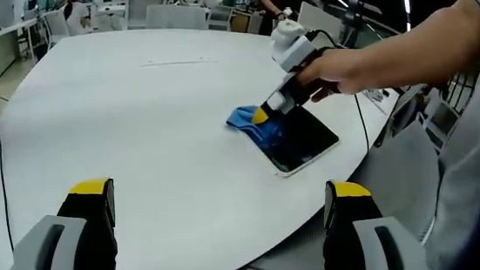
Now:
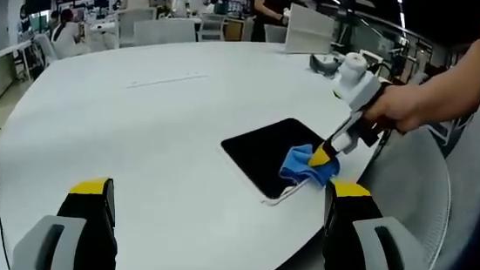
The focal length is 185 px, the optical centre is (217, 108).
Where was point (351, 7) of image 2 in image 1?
[359, 11]
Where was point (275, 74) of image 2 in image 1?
hidden
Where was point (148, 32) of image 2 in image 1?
[159, 16]
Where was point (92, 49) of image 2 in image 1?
[100, 29]
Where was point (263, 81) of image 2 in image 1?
[271, 71]
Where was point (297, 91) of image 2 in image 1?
hidden
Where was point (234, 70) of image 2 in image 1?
[243, 59]
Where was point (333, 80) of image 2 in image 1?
hidden
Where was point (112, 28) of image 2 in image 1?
[121, 10]
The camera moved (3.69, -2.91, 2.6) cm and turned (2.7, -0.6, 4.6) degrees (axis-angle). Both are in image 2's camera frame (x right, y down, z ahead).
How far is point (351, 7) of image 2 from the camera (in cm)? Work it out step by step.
In image 1: (359, 11)
Lens distortion: too large to triangulate
Depth by eye ~ 150.4 cm
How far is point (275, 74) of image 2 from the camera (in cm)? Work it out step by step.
In image 1: hidden, so can't triangulate
Depth by eye ~ 81.0 cm
